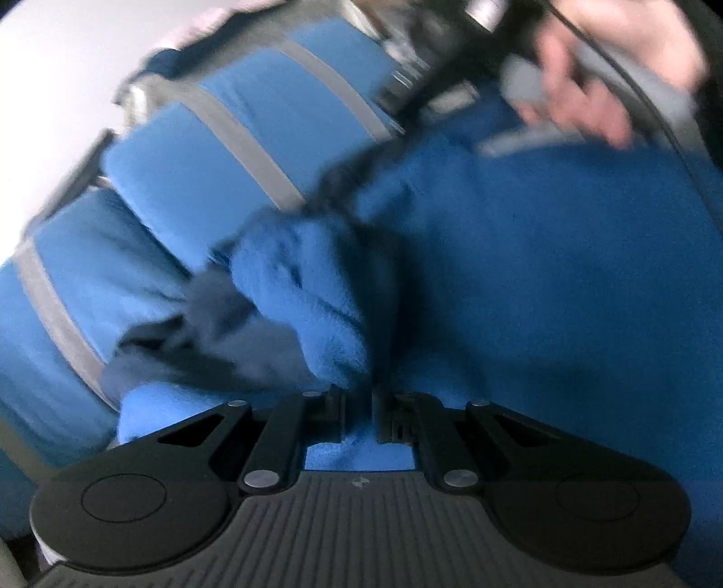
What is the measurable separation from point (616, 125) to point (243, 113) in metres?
0.51

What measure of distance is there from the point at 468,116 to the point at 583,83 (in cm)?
32.7

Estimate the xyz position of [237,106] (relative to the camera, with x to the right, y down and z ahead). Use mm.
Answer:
(-198, -319, 451)

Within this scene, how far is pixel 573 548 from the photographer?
0.04m

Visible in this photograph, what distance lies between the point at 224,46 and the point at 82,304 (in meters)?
0.57

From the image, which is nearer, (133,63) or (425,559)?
(425,559)

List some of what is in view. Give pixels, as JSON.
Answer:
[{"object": "blue sweatshirt", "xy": [520, 294]}]

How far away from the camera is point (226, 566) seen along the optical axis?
0.04 m

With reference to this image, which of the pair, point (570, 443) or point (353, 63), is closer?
point (570, 443)

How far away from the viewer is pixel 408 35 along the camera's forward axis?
21.34 inches

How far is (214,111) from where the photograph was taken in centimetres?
44.1

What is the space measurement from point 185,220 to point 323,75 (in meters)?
0.34

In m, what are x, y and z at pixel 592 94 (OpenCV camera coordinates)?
(0.136, -0.123, 0.133)

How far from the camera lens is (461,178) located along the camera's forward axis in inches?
12.37

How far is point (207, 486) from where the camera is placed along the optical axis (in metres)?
0.05

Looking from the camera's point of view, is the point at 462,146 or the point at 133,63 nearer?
the point at 462,146

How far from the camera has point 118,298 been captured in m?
0.39

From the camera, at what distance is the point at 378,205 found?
1.165ft
